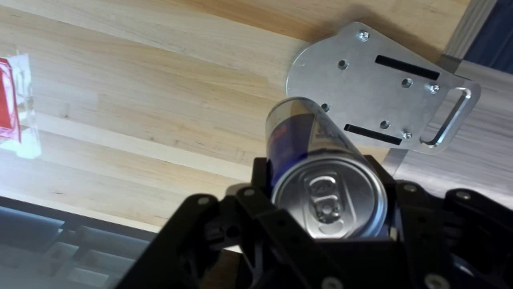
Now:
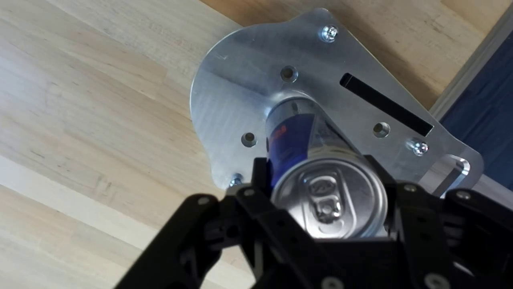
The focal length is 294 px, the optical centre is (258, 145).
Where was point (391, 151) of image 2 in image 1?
[415, 94]
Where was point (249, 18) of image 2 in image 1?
[311, 36]
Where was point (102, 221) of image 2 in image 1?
[242, 174]
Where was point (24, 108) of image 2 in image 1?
[190, 120]
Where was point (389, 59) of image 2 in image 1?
[404, 37]
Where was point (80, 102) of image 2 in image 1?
[220, 109]
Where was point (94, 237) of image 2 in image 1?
hidden
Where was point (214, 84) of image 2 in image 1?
[298, 81]
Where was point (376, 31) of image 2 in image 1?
[393, 23]
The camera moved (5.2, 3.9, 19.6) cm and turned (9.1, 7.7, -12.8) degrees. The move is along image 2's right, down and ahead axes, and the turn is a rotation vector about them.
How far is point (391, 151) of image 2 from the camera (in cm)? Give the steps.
Same point in image 1: (415, 94)
Lens distortion: small
Without the rotation = (415, 94) rotated by (-9.1, -7.7, 12.8) degrees = (369, 172)
Shift in x = 369 - 391 = -22 px
Pixels from centre = 369 - 258 = 111 px
Depth = (focal length · move right - pixels from centre · move ahead) / shift = (294 · 5.2 - 111 · 19.6) / (-22) = (1528.8 - 2175.6) / (-22) = -646.8 / (-22) = 29.4 cm
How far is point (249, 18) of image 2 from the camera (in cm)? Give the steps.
Same point in image 1: (311, 36)
Lens distortion: small
Without the rotation = (311, 36) rotated by (-9.1, -7.7, 12.8) degrees = (286, 97)
Shift in y = 97 - 18 = 79 px
Pixels from centre = 97 - 145 = -48 px
Depth = (focal length · move down - pixels from centre · move ahead) / shift = (294 · 3.9 - (-48) · 19.6) / 79 = (1146.6 - (-940.8)) / 79 = 2087.4 / 79 = 26.4 cm
